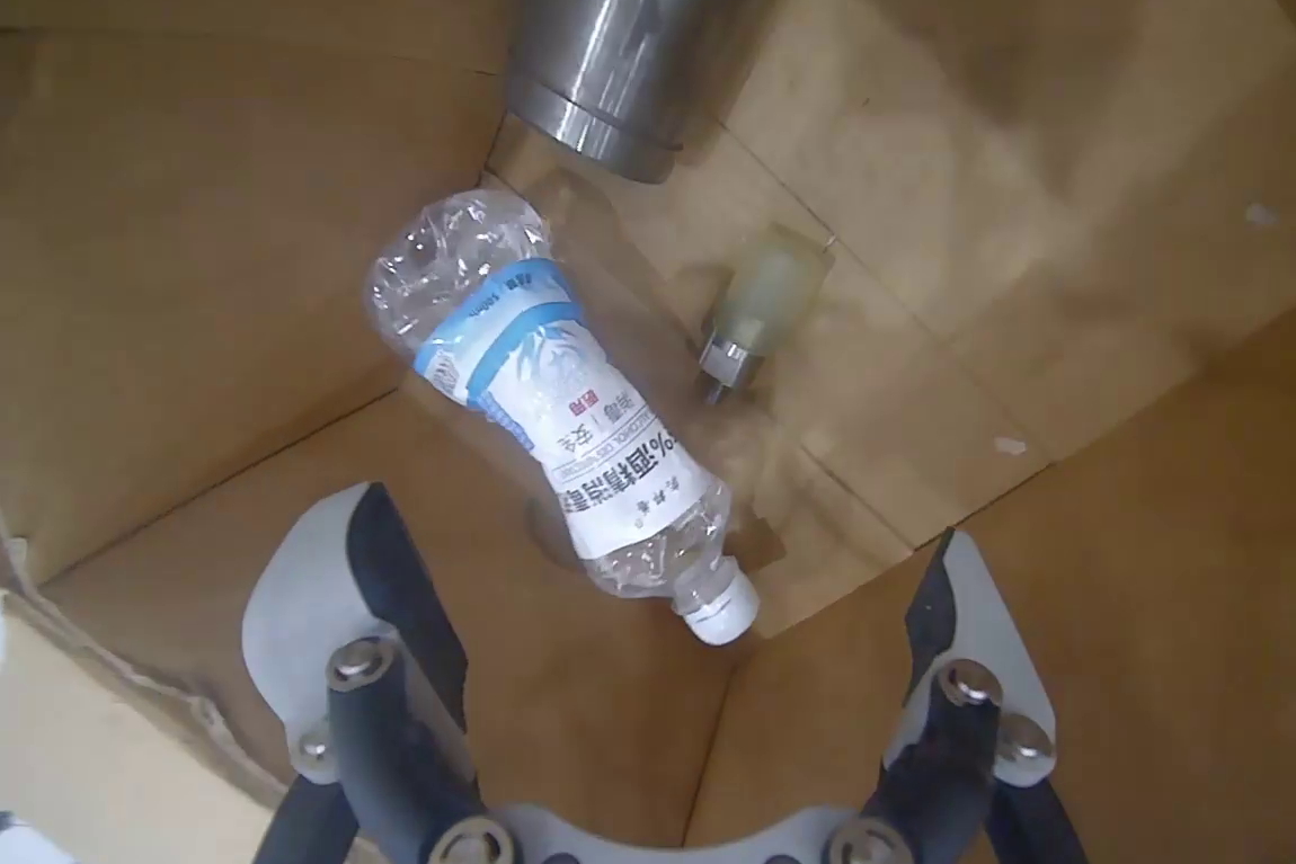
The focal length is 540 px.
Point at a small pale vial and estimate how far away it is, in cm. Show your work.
Pixel: (769, 294)
Opposite edges: (710, 399), (801, 235)
Apparent span = sqrt((801 - 710)^2 + (399 - 235)^2) = 188 px
True span ≈ 6.4 cm
Depth = focal length * true span / apparent span = 540 * 6.4 / 188 = 18.4 cm
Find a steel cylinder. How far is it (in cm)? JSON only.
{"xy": [630, 33], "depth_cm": 12.0}
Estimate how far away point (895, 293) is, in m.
0.176
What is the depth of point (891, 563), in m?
0.233
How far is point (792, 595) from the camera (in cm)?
25.9
